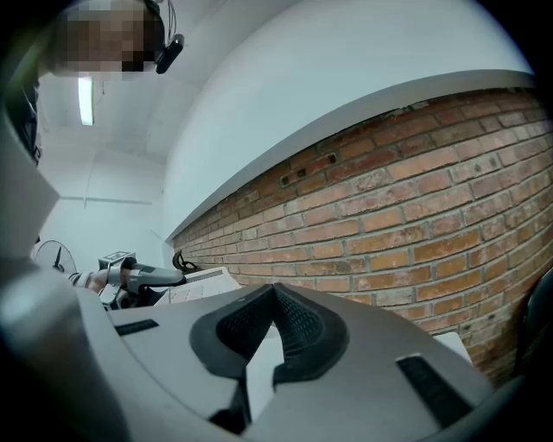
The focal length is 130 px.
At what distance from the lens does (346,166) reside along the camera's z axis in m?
0.37

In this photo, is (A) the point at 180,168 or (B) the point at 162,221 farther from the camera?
(B) the point at 162,221

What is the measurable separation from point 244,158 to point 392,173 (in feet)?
1.62

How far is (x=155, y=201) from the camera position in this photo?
193.5 cm

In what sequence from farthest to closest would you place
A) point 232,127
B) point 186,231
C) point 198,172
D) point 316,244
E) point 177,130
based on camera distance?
point 177,130
point 186,231
point 198,172
point 232,127
point 316,244

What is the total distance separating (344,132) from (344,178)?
16.8 centimetres

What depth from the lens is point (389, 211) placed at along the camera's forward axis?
29.8 centimetres

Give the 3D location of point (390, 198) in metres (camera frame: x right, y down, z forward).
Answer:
(0.322, -0.062, 0.294)

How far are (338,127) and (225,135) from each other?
53.8 centimetres

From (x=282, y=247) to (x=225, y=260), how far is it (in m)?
0.48

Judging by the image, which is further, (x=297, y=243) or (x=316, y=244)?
(x=297, y=243)

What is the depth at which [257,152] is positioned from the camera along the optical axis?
421mm

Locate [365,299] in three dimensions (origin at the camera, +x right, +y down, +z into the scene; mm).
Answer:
(274, 244, 320)

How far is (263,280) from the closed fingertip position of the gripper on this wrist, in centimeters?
53.3

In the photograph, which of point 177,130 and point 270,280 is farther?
point 177,130

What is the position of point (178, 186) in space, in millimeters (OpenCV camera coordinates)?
(-1015, -347, 1155)

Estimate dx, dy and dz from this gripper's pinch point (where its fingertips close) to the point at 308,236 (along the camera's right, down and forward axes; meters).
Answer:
(0.123, 0.007, 0.345)

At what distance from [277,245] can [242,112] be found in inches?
24.82

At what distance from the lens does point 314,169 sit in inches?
17.45

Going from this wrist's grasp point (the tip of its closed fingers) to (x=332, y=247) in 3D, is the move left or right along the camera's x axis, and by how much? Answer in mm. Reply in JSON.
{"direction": "right", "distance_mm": 189}

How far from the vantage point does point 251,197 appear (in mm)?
648

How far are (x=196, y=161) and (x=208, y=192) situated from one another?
1.324 feet

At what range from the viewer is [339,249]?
385mm

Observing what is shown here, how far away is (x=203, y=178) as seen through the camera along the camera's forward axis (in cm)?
70.8

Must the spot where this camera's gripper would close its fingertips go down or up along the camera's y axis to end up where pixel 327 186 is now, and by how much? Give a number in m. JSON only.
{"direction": "up", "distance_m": 0.168}

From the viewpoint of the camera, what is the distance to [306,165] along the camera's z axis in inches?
18.19

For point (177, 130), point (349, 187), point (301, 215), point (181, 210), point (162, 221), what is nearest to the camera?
point (349, 187)
